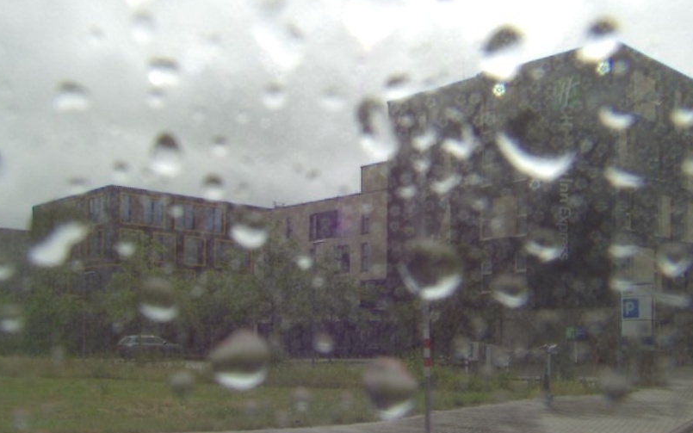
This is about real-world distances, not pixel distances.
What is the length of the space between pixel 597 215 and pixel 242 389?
1087 inches

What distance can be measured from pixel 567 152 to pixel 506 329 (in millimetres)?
9889

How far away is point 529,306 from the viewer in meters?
47.0

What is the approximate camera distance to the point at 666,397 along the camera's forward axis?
2092 cm

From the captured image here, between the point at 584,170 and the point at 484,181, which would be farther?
the point at 484,181

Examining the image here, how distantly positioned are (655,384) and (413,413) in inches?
503

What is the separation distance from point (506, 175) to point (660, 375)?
24.5 metres

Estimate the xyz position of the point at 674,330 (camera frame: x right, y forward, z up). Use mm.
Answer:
(18392, 48014, -6184)

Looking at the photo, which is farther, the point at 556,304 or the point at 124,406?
the point at 556,304

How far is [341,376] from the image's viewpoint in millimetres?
24805

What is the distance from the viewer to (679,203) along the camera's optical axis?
49.7 m

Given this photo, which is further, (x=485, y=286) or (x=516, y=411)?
(x=485, y=286)

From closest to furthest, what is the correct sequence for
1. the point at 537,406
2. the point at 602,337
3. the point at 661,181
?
the point at 537,406 → the point at 602,337 → the point at 661,181

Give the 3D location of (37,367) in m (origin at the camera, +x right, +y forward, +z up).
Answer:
(-11.09, 29.39, -5.16)

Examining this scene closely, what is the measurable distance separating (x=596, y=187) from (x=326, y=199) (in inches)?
1287

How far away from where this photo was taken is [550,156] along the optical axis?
47298 millimetres

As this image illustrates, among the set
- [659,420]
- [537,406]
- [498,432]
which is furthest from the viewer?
[537,406]

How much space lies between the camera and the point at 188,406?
16945 millimetres

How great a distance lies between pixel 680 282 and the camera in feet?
161

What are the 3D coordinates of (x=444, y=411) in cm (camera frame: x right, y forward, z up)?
(193, 1634, -368)

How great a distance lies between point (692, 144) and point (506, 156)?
11.2m

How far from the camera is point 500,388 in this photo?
76.3 ft

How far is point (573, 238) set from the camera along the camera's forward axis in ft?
150
